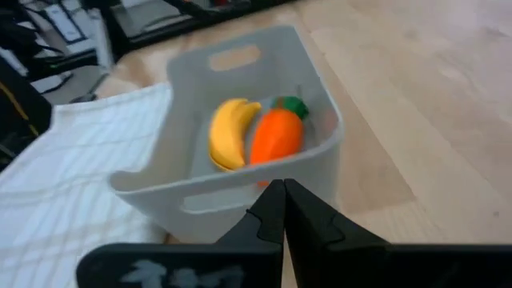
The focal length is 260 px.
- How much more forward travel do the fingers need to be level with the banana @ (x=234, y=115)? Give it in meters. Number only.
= 0.156
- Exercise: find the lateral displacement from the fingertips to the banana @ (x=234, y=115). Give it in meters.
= left 0.034
